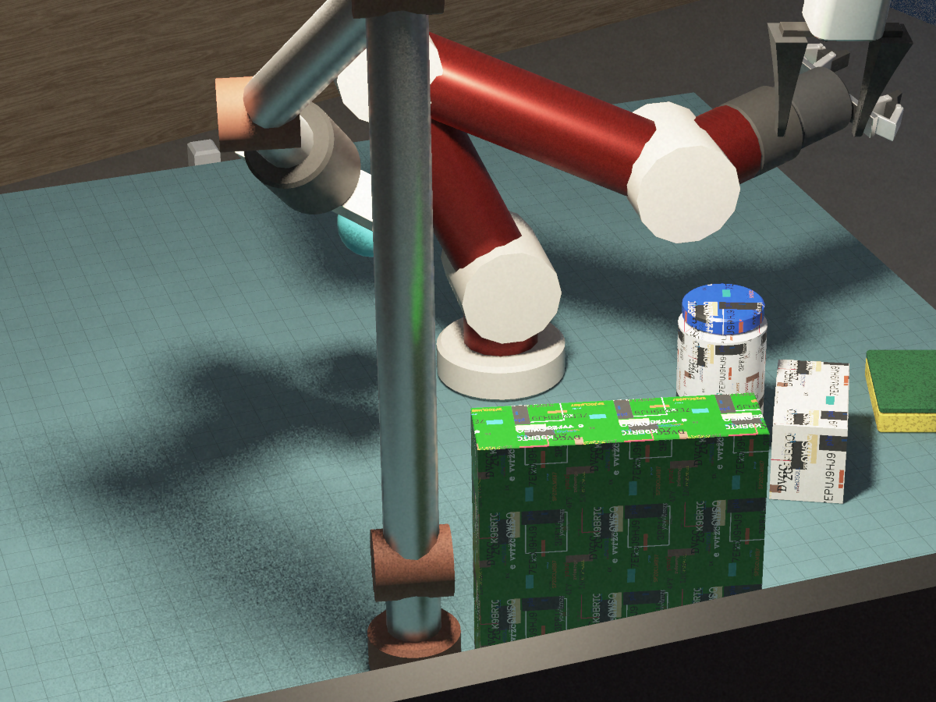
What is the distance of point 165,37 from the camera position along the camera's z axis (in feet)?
16.239

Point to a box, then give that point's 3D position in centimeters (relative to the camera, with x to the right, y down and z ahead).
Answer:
[810,431], at (28.2, 6.6, 204.2)

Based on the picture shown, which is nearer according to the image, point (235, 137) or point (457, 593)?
point (235, 137)

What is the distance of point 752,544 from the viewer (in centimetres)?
169.9

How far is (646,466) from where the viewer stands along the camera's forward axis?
166.3cm

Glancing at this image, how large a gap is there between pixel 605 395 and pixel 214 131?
2.967m

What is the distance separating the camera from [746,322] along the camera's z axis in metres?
2.059

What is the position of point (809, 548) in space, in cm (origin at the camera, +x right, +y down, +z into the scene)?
(27.7, 16.0, 201.1)

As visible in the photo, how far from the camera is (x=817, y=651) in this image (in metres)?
0.907

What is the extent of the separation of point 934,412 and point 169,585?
2.241 feet

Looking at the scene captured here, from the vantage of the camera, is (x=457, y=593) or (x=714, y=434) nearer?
(x=714, y=434)

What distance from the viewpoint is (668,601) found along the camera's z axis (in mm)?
1716

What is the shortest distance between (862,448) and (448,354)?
14.95 inches

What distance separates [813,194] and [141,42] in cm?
135.8

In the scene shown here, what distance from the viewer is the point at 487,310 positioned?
7.192 ft

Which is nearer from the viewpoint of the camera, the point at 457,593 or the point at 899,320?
the point at 457,593

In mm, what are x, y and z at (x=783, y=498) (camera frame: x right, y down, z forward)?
(264, 123, 2076)

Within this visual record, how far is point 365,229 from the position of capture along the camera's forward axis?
2042 millimetres
